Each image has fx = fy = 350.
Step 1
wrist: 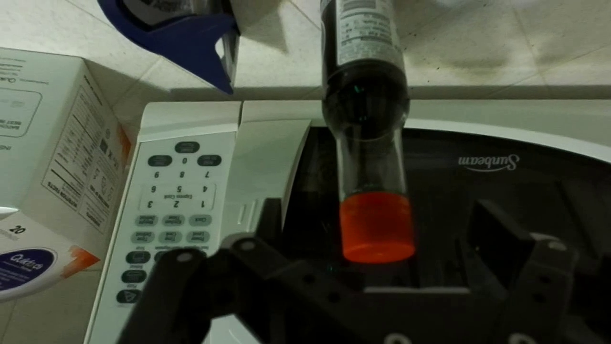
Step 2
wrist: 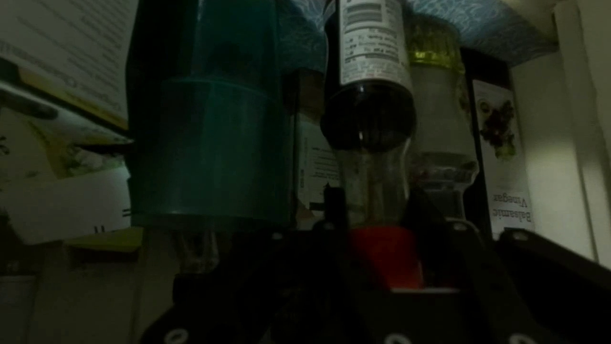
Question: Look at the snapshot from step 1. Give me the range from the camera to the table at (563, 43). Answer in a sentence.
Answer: As far as I can tell, the table at (563, 43) is 27.4 cm from the camera.

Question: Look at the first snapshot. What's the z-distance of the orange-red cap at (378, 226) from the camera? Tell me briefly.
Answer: The orange-red cap at (378, 226) sits 14.6 cm from the camera.

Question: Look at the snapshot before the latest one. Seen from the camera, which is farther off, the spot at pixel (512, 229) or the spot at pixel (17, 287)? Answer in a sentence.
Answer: As for the spot at pixel (512, 229) and the spot at pixel (17, 287), the farther away is the spot at pixel (17, 287).

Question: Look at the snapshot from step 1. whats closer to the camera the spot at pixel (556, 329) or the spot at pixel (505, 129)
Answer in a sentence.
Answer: In the comparison between the spot at pixel (556, 329) and the spot at pixel (505, 129), the closer to the camera is the spot at pixel (556, 329).

